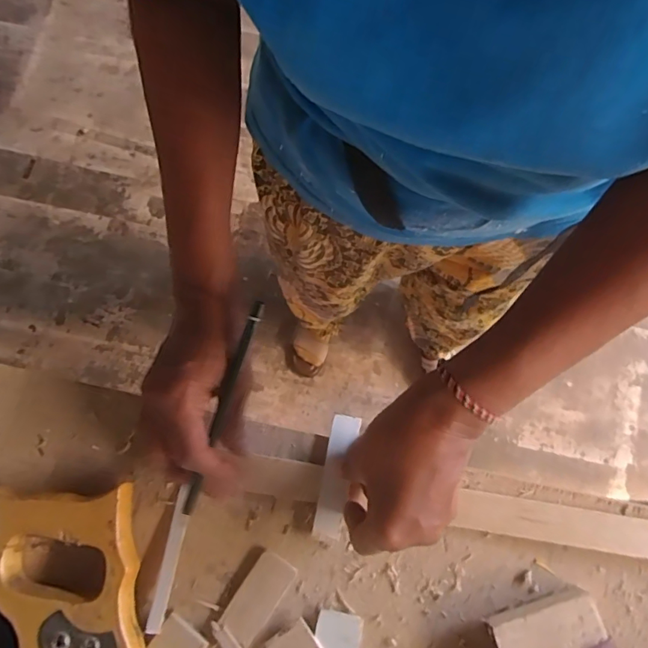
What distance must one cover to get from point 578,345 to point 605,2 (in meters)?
0.141

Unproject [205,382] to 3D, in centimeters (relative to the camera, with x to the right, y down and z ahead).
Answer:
(-7.3, 3.6, 28.8)

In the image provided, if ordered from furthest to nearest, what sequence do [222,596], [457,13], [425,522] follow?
[222,596] → [425,522] → [457,13]

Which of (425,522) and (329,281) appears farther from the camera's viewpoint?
(329,281)

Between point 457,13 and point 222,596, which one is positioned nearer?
point 457,13

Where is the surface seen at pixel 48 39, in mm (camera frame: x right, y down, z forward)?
(-811, -837, 1389)

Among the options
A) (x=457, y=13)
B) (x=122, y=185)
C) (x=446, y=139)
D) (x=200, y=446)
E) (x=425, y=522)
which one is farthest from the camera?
(x=122, y=185)

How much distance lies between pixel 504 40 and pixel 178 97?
20.8 cm

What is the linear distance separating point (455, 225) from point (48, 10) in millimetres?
1654

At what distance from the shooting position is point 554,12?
161mm

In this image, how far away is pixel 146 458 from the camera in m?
0.339

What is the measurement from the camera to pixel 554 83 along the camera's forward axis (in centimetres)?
17.7

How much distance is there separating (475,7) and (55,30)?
1669 mm

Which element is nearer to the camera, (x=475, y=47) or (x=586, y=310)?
(x=475, y=47)

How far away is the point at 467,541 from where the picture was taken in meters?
0.328

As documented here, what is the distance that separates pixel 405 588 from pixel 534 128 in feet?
0.958

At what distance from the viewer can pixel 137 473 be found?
0.336 metres

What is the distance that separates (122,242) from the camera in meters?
1.242

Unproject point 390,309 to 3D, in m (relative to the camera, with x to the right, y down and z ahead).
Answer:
(0.170, -0.036, 1.202)

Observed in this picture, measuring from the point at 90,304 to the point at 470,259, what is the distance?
102.7 centimetres

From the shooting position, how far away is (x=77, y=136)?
1330mm

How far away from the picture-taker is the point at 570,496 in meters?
0.335

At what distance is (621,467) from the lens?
3.689 ft
